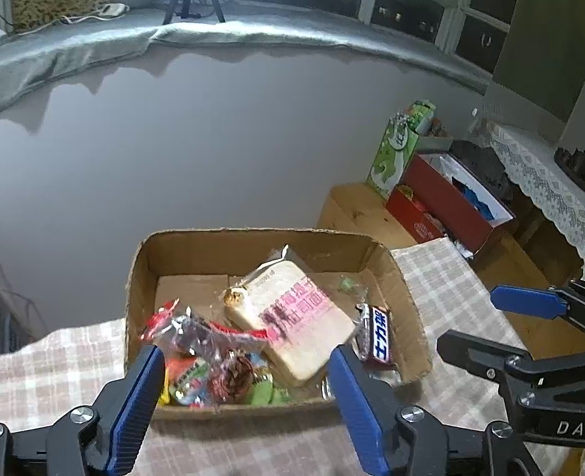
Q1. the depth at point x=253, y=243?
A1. 329 mm.

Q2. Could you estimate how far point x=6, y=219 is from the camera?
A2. 490 mm.

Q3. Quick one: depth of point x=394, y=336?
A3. 317 mm.

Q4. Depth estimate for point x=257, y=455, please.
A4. 227 mm.

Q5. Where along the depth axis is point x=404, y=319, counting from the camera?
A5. 307 mm.

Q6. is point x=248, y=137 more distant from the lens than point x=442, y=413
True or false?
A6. True.

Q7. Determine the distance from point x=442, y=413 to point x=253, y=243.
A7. 276 mm.

